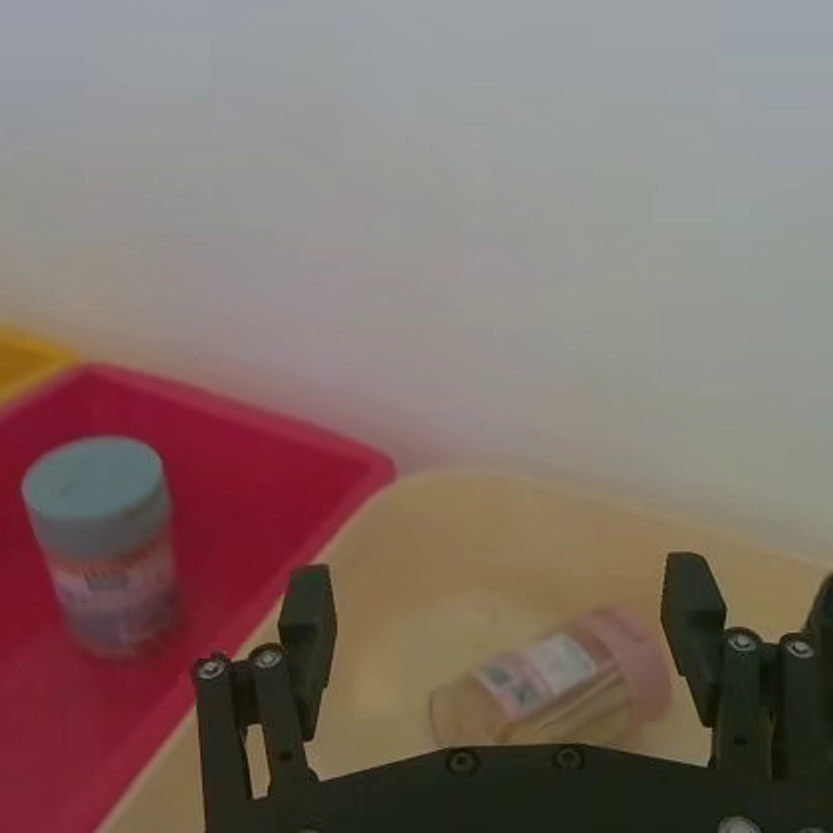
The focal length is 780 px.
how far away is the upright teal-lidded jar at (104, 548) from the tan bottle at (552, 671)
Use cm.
16.7 cm
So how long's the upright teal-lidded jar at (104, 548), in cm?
8.6 cm
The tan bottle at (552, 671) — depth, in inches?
9.6 in
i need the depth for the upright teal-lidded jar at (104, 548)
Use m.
0.282 m
